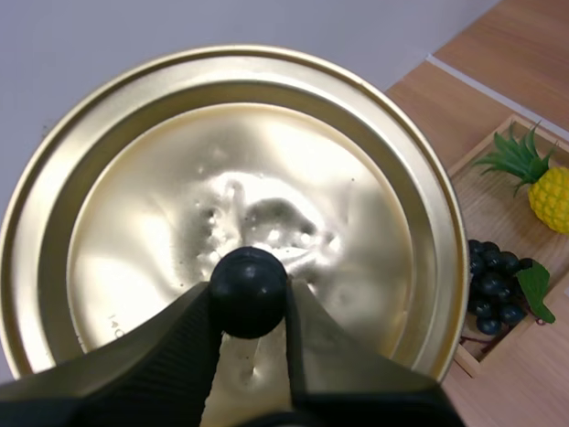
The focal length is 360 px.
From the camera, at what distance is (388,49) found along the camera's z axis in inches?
17.35

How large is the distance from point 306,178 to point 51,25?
171mm

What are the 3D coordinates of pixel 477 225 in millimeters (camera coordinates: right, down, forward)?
(211, 13, 383)

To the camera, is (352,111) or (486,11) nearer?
(352,111)

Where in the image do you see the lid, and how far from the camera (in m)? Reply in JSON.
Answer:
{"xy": [223, 214], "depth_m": 0.165}

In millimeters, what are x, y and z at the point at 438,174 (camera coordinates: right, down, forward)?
(70, -18, 160)

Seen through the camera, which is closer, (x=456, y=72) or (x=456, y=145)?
(x=456, y=145)

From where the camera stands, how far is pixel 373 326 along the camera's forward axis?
161 millimetres

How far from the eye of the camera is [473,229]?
38.2 cm

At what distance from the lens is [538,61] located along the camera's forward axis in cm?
47.8

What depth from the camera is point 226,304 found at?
0.119m

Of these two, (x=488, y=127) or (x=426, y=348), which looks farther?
(x=488, y=127)

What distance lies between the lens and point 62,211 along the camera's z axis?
0.156 meters

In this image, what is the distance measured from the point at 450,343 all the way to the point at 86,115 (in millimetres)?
187

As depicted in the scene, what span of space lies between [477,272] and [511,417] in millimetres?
133

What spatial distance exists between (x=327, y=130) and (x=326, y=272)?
68 millimetres

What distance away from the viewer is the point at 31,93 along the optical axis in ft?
0.716

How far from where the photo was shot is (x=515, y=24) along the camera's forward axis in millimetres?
515
